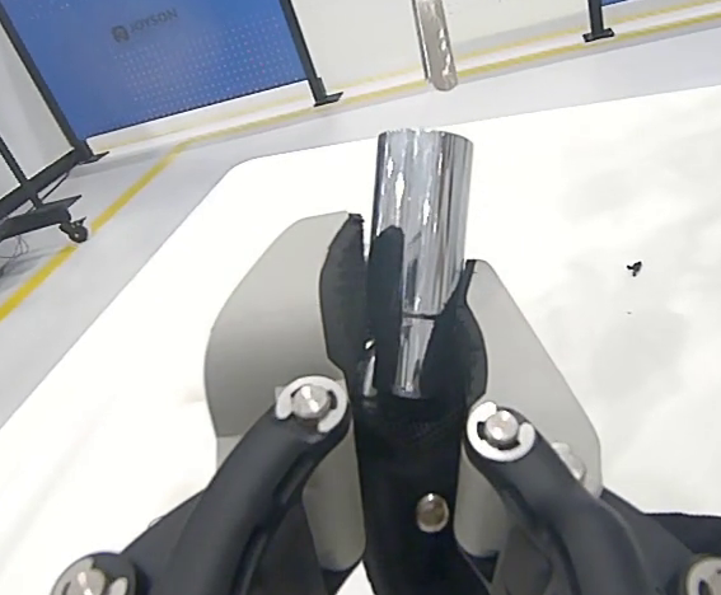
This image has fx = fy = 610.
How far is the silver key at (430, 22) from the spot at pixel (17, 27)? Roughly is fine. 392 cm
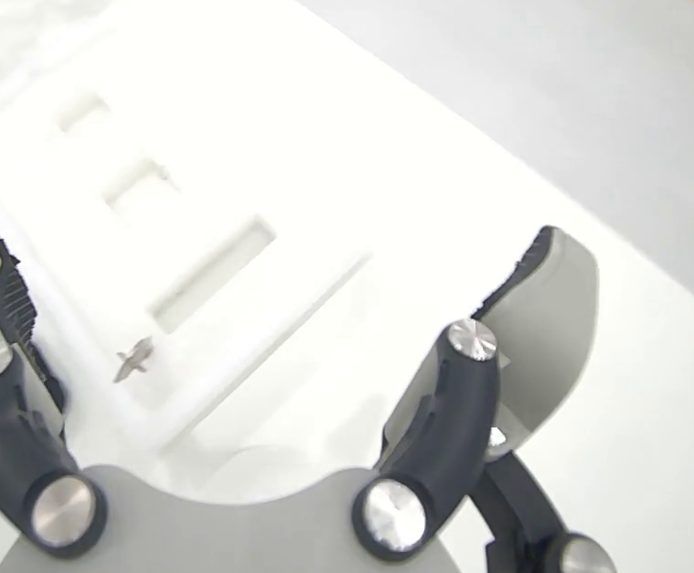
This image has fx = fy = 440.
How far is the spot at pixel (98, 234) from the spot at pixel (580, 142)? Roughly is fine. 118 cm
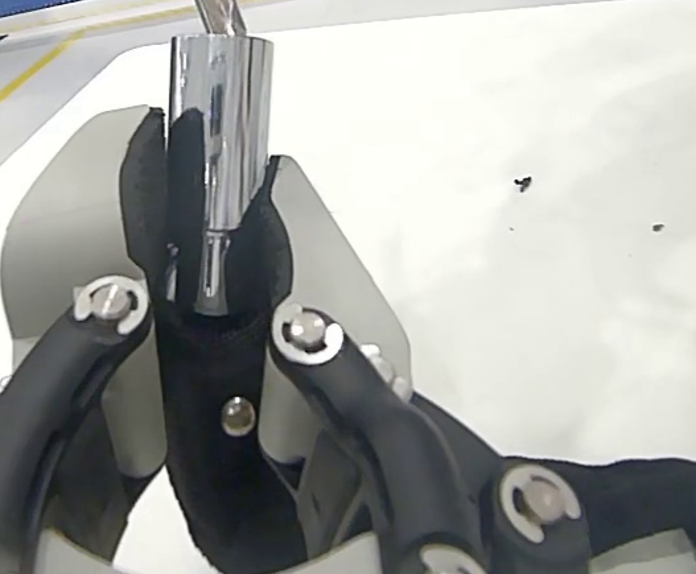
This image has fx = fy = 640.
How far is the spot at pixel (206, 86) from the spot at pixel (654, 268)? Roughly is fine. 28 cm
